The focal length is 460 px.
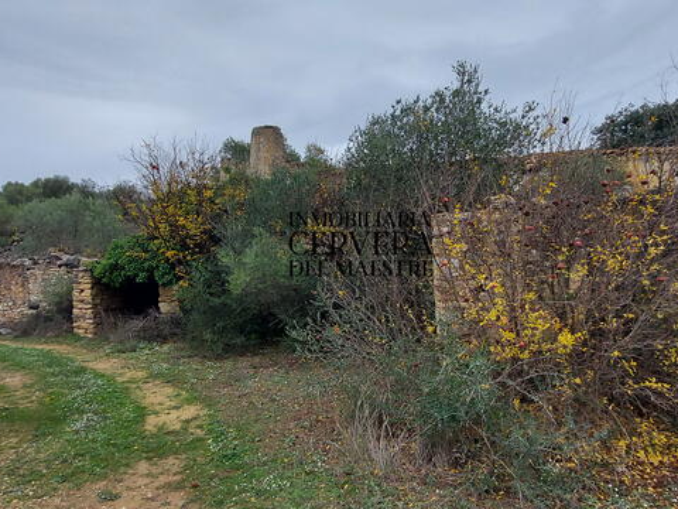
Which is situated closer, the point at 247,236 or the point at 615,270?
the point at 615,270

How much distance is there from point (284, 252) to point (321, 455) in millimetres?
3534

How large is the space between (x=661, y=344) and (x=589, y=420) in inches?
31.2

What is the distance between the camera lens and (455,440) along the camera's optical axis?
336cm

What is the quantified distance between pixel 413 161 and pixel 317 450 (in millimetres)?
4540

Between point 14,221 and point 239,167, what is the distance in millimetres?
17475

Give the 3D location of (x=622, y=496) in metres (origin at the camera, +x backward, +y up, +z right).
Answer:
(-2.90, -1.58, 1.85)

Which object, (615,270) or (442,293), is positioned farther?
(442,293)

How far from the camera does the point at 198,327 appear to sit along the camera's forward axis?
7787mm

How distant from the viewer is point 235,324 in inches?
298

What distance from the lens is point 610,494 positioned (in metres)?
2.92

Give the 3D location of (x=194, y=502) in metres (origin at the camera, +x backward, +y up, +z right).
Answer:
(-3.18, -1.69, -0.98)

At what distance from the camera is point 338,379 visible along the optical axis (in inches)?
165

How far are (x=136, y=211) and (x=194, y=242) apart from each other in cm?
166

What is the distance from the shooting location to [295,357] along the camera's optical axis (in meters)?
7.02

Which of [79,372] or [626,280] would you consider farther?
[79,372]

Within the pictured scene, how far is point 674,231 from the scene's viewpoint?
12.4 ft

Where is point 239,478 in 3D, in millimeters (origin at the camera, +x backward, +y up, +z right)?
(-3412, -1645, -723)

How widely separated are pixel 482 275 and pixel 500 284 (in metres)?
0.17

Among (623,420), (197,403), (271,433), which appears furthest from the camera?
(197,403)

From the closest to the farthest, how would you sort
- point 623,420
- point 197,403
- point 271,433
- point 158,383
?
1. point 623,420
2. point 271,433
3. point 197,403
4. point 158,383

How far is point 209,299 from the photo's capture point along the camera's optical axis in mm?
7583

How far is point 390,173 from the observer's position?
7.05 meters
